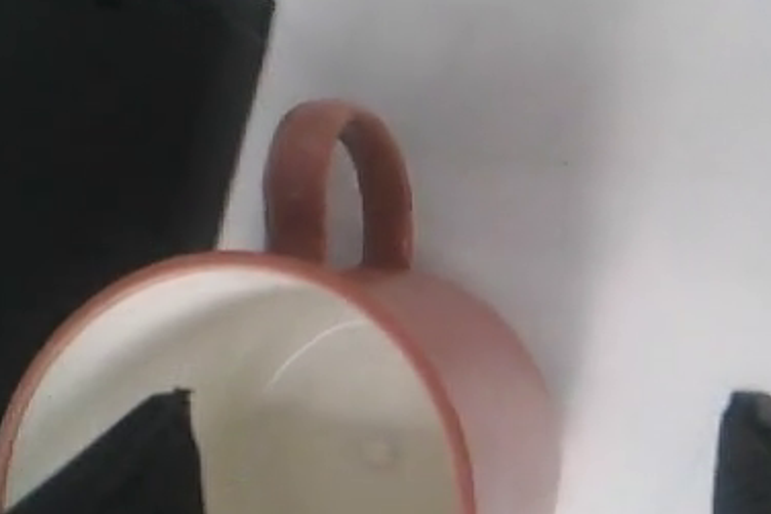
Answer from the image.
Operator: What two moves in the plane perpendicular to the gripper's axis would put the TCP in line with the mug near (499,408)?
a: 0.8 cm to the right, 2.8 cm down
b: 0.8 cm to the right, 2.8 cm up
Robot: a: 0.8 cm to the right, 2.8 cm down
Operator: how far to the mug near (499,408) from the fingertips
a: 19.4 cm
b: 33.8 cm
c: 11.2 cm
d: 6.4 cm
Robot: d: 6.4 cm
